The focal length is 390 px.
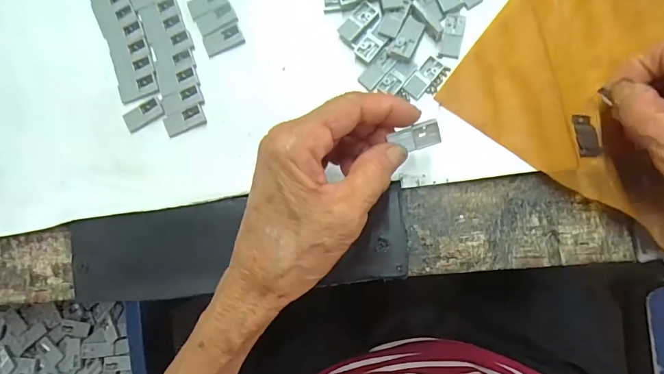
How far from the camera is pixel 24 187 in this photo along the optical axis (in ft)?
0.91

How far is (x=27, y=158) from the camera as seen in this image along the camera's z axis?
282 mm

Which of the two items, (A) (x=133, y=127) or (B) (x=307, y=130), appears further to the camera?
(A) (x=133, y=127)

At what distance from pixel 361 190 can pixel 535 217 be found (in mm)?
137

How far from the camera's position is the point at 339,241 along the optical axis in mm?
172

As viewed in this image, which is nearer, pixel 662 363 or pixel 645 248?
pixel 645 248

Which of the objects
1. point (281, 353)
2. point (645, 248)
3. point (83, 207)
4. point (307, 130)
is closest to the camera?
point (307, 130)

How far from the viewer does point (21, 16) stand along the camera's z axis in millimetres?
288

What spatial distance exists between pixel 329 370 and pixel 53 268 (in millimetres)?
210

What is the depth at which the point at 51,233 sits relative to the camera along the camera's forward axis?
0.27 m

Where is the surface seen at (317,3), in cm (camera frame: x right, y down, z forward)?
(-1.0, -12.6, 27.2)

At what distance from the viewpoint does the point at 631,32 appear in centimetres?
25.6

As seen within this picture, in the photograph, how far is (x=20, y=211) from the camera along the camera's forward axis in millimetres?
271

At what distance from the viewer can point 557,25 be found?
25.9 cm

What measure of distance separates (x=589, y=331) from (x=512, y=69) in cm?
92.9

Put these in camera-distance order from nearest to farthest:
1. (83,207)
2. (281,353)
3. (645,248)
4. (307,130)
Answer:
(307,130) < (645,248) < (83,207) < (281,353)

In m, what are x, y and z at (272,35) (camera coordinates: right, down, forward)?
(-0.041, -0.104, 0.273)

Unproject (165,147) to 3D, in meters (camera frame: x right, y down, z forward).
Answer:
(-0.114, -0.027, 0.270)

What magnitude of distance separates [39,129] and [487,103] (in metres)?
0.31

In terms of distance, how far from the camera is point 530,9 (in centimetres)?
25.9

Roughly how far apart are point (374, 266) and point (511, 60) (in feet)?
0.52

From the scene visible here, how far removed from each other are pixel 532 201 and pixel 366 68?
13.7 cm
